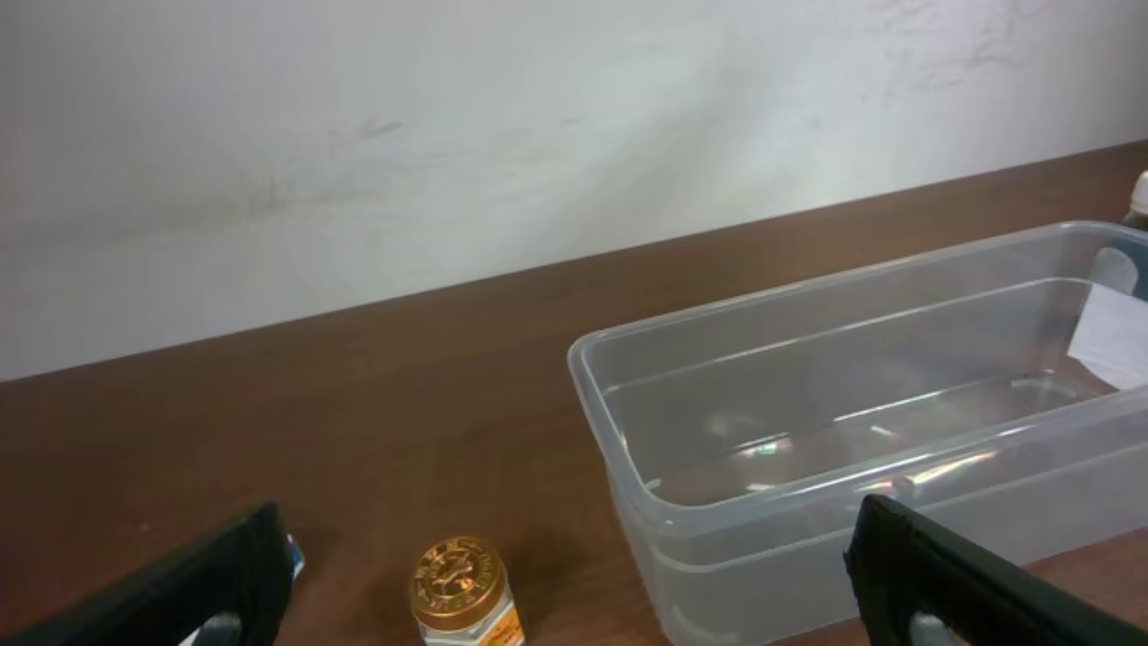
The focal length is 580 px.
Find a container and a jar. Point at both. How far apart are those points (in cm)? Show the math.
Container: pixel (926, 379), depth ≈ 35.7 cm
Jar: pixel (463, 611), depth ≈ 22.7 cm
Gap across the image ≈ 27.2 cm
Depth gap = 35.7 − 22.7 = 13.0 cm
Total distance = √(gap across the image² + depth gap²) = √(27.2² + 13.0²) = 30.1 cm
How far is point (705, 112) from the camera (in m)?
0.60
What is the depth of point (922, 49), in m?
0.62
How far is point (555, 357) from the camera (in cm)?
47.4
